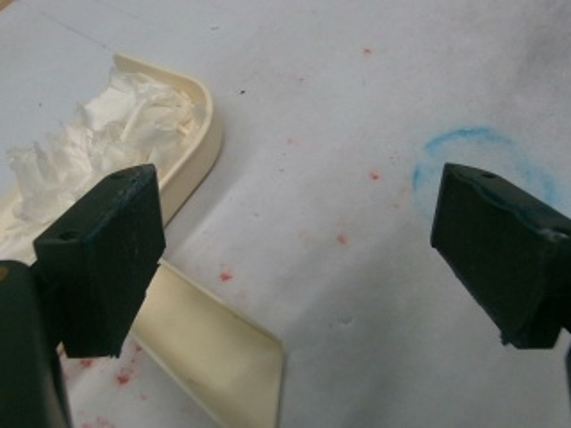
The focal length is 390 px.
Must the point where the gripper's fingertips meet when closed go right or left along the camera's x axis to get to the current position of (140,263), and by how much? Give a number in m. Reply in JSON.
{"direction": "left", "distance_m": 0.038}

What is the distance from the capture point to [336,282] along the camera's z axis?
0.442 ft

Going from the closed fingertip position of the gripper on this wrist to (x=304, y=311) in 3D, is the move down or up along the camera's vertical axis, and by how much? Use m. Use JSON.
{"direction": "down", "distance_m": 0.038}

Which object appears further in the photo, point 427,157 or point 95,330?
point 427,157

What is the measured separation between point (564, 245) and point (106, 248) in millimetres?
86

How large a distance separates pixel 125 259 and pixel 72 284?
0.048 feet

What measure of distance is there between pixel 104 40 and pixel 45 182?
14.6 centimetres

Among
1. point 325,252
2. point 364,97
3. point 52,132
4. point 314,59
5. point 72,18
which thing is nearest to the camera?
point 325,252

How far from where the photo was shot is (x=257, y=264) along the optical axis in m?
0.145

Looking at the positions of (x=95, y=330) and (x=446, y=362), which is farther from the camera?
(x=446, y=362)

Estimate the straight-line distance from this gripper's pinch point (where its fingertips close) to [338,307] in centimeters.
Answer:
4.5

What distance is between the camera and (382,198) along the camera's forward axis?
0.478 ft

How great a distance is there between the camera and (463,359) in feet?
0.375

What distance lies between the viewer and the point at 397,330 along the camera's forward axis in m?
0.122

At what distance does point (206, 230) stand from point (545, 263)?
0.119 m

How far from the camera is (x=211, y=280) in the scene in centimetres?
14.7

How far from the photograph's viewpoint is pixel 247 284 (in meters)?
0.143

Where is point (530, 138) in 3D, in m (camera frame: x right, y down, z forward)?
(0.090, -0.028, 0.142)

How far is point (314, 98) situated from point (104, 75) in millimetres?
139

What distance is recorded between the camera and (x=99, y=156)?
6.12 inches

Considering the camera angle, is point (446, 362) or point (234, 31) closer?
point (446, 362)

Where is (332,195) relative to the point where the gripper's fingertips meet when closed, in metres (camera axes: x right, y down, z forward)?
(0.016, -0.003, 0.044)

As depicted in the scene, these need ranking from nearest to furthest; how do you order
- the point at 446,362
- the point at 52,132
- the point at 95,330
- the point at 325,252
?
the point at 95,330 → the point at 446,362 → the point at 325,252 → the point at 52,132

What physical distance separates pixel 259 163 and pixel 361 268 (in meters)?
0.065

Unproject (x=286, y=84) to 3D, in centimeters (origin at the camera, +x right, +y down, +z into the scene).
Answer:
(0.0, -6.3, 18.8)

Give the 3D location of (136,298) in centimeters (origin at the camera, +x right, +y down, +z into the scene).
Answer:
(-3.6, 2.0, 9.2)

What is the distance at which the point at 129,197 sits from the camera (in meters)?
0.089
